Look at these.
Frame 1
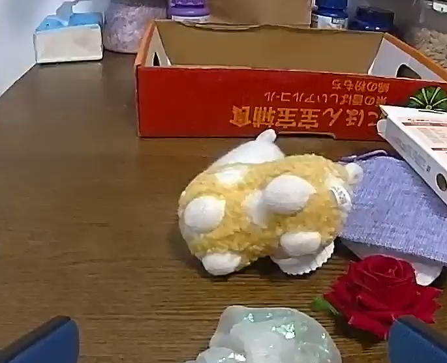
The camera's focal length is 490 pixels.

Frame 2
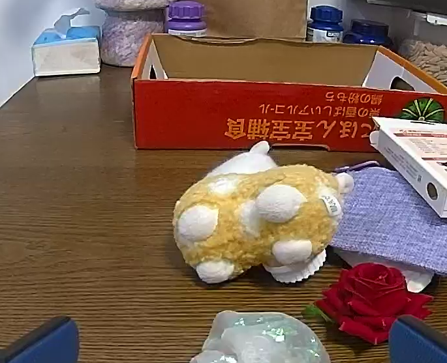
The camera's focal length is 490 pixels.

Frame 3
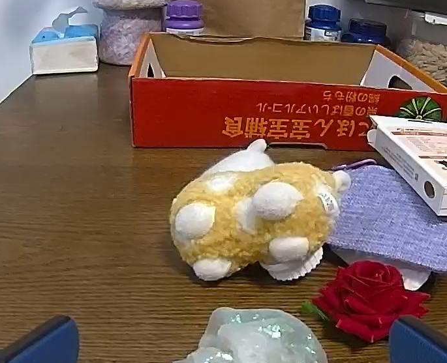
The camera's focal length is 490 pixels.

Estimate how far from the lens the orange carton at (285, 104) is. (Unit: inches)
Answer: Somewhere near 17.6 inches.
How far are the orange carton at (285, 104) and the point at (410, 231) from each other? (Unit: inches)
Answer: Looks like 7.9 inches.
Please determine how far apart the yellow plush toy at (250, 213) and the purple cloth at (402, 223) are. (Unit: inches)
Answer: approx 4.2 inches
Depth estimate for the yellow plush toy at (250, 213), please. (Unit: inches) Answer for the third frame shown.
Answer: Looks like 10.2 inches.
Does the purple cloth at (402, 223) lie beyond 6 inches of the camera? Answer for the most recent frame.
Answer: yep
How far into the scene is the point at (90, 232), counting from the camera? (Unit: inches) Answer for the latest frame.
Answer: Roughly 13.1 inches from the viewpoint.
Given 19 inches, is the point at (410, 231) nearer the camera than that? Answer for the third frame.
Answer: yep
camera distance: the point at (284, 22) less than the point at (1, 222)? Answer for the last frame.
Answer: nope
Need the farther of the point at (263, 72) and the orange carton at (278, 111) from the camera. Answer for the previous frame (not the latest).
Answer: The point at (263, 72), it's more distant.
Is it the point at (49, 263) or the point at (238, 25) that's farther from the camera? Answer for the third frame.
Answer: I think the point at (238, 25).
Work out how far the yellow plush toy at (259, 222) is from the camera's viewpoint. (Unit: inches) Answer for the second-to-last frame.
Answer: Around 10.2 inches.
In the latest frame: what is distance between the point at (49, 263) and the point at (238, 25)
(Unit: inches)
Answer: Straight line: 21.7 inches.
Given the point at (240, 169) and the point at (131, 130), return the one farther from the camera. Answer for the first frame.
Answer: Looks like the point at (131, 130).
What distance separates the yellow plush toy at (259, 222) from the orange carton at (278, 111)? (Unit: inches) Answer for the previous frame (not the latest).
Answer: 8.4 inches
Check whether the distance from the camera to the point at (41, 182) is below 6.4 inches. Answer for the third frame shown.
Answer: nope
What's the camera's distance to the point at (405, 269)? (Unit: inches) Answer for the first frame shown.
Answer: Looks like 9.6 inches.
